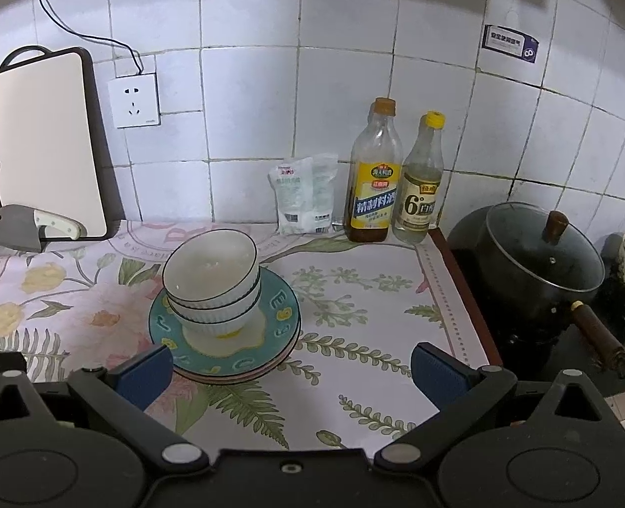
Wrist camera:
<question>Give a pixel on a black lidded pot, and its distance along the optical axis in centimetres. Answer in JSON.</question>
<answer>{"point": [540, 262], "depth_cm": 52.5}</answer>
<question>Distance of the bag from camera < 30 centimeters? Answer in JSON.</question>
<answer>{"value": false}</answer>
